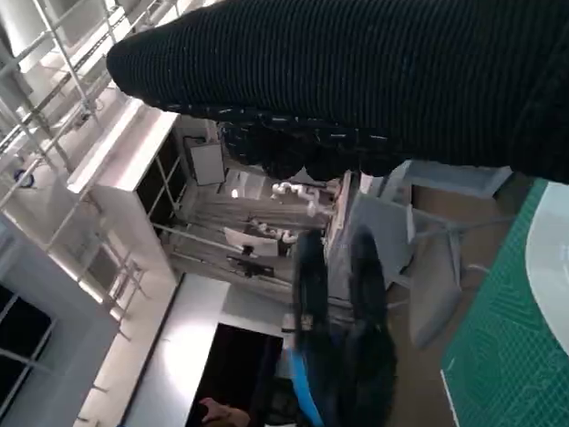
far object pixel (509,178) vs pixel (417,143)	pixel (509,178)
distance camera to the glove at (356,78)	7.2 centimetres
dist pixel (509,178) to the glove at (356,78)	176.7 centimetres
camera-to-pixel (404,26) distance	6.7 centimetres
camera range to pixel (490,130)	6.5 centimetres
pixel (416,31) camera depth	6.6 centimetres
pixel (277,79) depth	7.8 centimetres
pixel (260,58) distance from viewpoint	7.8 centimetres
